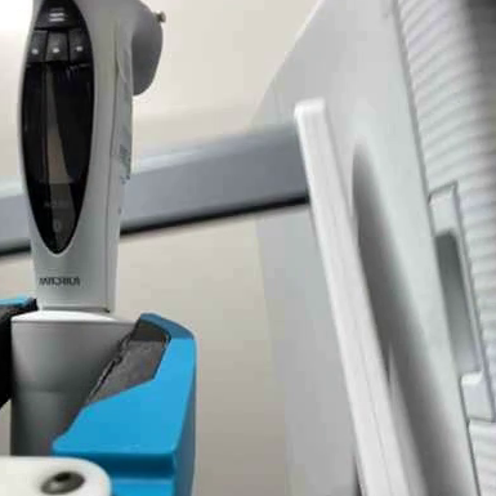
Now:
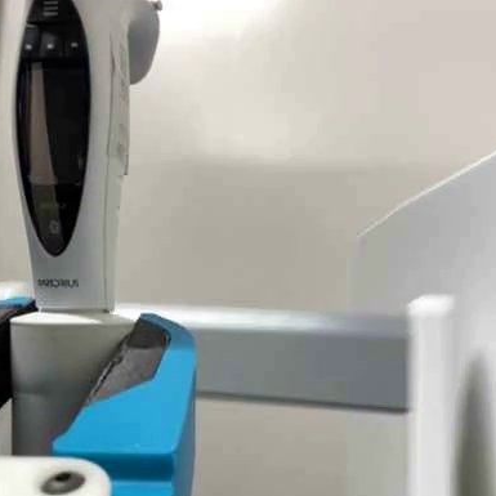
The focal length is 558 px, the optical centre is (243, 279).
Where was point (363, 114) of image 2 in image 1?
[231, 55]
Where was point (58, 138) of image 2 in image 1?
moved
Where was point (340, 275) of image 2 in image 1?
hidden
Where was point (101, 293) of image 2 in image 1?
moved
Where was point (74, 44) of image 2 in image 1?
moved
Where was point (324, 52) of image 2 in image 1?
[182, 2]
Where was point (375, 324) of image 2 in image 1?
[267, 135]
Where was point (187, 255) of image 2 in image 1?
hidden
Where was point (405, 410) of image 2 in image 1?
[305, 199]
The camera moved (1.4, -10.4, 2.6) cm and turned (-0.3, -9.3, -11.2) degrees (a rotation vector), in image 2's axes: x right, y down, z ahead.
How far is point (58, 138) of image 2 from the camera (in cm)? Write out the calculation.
In image 1: it moved, so can't triangulate
Depth by eye ~ 12.4 cm
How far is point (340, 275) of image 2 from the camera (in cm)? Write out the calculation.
In image 1: hidden, so can't triangulate
Depth by eye ~ 97.1 cm
